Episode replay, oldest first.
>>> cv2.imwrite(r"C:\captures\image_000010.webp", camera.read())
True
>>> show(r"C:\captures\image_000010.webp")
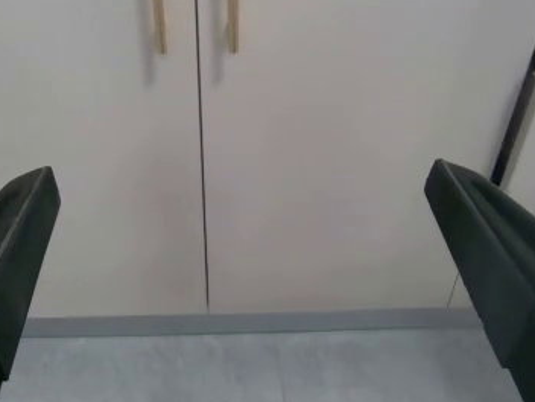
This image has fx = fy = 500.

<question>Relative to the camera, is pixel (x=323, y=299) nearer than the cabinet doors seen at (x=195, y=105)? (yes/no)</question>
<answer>No.</answer>
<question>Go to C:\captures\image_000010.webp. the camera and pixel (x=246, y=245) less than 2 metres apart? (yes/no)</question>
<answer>Yes.</answer>
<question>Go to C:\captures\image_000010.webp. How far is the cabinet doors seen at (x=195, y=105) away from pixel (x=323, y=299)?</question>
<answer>0.394 metres.</answer>
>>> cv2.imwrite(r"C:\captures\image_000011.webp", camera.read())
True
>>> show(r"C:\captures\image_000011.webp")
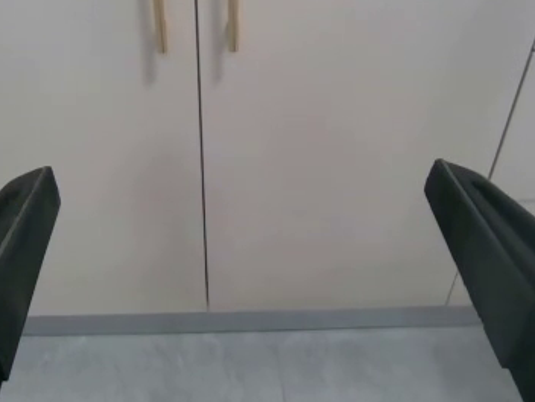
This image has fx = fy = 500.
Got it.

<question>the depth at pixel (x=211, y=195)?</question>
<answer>0.667 metres.</answer>
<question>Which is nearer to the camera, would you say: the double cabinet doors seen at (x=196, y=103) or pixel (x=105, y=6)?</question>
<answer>Pixel (x=105, y=6).</answer>
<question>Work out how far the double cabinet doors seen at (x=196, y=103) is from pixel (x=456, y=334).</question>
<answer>0.662 metres.</answer>
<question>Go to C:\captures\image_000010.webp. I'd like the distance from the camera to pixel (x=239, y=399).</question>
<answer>0.814 metres.</answer>
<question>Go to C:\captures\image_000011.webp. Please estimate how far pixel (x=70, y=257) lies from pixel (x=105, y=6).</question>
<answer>0.370 metres.</answer>
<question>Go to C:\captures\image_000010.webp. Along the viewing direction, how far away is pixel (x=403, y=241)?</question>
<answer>0.752 metres.</answer>
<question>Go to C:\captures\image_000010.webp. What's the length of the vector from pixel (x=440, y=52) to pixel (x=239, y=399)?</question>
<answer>0.599 metres.</answer>
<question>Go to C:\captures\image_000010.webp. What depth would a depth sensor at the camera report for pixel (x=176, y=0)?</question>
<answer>0.510 metres.</answer>
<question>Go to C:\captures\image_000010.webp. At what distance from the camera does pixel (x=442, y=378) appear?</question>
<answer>0.877 metres.</answer>
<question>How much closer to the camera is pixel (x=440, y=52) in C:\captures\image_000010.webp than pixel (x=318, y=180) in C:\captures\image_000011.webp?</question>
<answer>0.089 metres.</answer>
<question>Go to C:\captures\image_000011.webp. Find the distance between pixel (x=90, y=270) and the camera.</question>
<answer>0.720 metres.</answer>
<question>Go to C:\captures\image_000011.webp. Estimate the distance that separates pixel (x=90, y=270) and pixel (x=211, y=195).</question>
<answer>0.228 metres.</answer>
